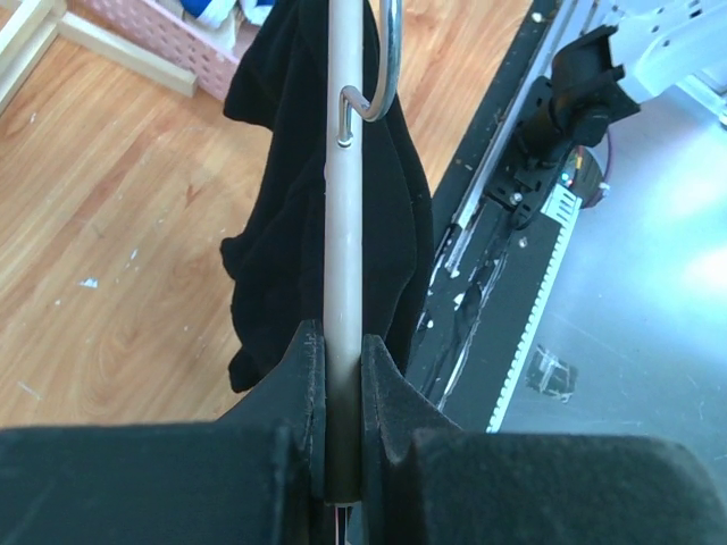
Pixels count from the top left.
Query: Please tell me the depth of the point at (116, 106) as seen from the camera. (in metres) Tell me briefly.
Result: The point at (116, 106) appears at a camera distance of 0.447m.
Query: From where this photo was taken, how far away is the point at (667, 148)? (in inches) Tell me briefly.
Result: The distance from the camera to the point at (667, 148) is 26.4in.
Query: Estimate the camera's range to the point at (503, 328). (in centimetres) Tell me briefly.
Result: In camera coordinates, the point at (503, 328) has a depth of 51.1cm.
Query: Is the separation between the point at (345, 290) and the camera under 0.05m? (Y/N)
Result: N
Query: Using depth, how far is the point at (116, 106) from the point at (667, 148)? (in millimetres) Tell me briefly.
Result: The vector from the point at (116, 106) to the point at (667, 148) has a length of 680mm.
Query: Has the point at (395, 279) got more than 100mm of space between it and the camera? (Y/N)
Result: Y
